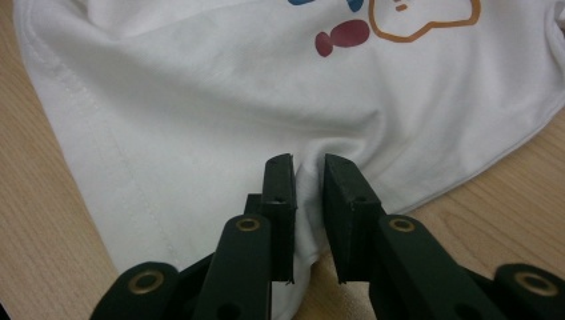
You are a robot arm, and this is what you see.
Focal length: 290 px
In this picture, how far from the camera is pixel [428, 155]? Roughly 98 mm.
how far between pixel [104, 280] and pixel [541, 163] Roughly 167 mm.
depth from camera for pixel [223, 204] Roughly 98 mm.
For this image, is pixel [541, 163] less than 72 mm away from the camera? True or false? False.
From where this photo was taken, how far away is pixel [104, 280]? Roughly 92 mm.
Distance from camera to pixel [404, 90]: does it exceed 200 mm? True or false? False.
Is pixel [476, 112] less than 200 mm from the camera? True or false? True.
